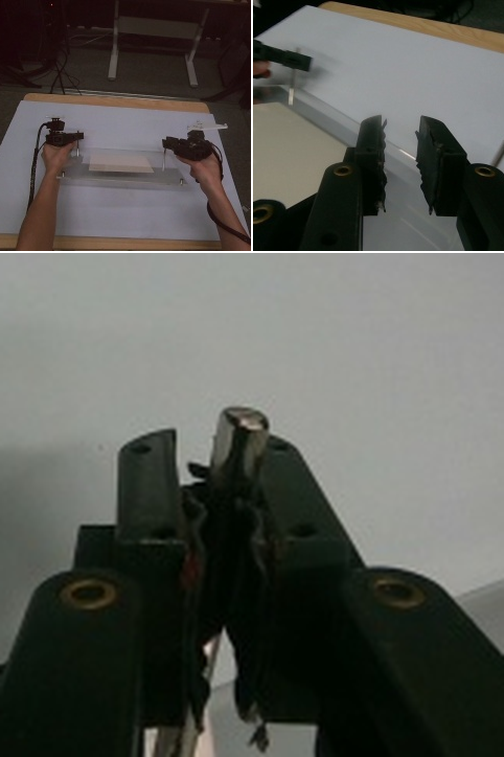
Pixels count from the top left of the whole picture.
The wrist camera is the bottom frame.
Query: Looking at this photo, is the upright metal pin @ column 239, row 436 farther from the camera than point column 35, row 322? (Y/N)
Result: N.
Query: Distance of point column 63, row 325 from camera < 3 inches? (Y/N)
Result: N.
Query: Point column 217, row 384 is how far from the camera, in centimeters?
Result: 16.9 centimeters.
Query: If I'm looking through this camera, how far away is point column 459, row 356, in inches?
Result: 10.2 inches.
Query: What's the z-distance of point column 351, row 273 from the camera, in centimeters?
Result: 23.4 centimeters.
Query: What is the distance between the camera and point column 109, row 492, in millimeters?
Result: 135 millimeters.
